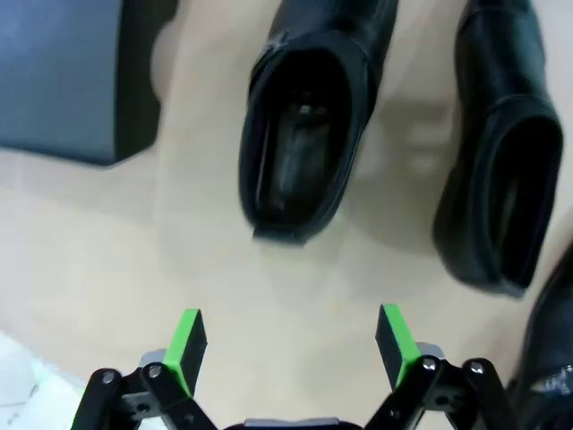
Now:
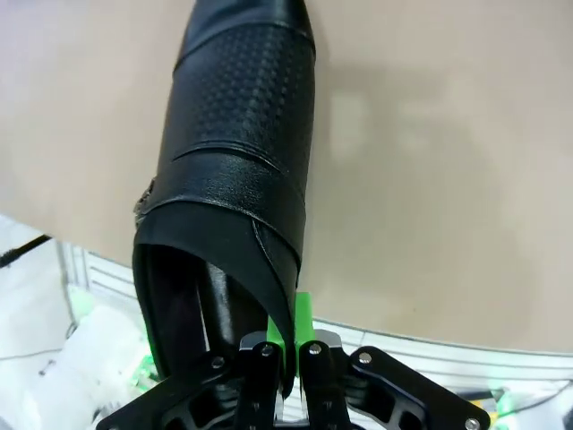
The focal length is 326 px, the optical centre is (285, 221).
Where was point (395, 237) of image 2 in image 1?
hidden
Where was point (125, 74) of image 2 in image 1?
[32, 259]
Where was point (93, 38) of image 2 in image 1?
[13, 228]
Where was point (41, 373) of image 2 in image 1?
[10, 420]
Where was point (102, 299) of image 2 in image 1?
[54, 371]
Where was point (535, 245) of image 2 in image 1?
[284, 393]
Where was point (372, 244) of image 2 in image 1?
hidden
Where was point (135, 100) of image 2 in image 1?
[40, 276]
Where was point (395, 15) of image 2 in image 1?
[151, 248]
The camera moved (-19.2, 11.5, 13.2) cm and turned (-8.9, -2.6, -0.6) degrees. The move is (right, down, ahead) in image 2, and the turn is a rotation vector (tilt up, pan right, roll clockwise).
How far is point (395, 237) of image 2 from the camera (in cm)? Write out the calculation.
In image 1: hidden, so can't triangulate
Estimated depth ≈ 23.5 cm
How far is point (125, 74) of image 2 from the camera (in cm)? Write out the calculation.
In image 1: (32, 259)
Lens distortion: too large to triangulate
Estimated depth ≈ 23.0 cm
